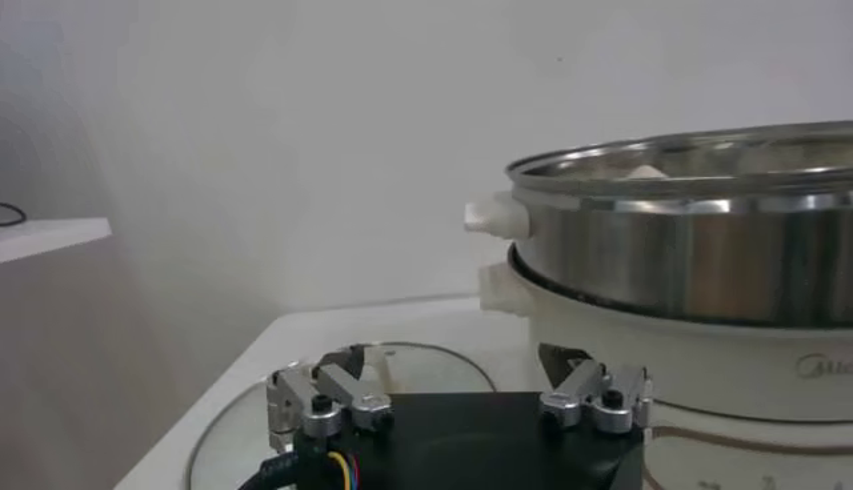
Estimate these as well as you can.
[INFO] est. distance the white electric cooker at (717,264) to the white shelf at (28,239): 536 millimeters
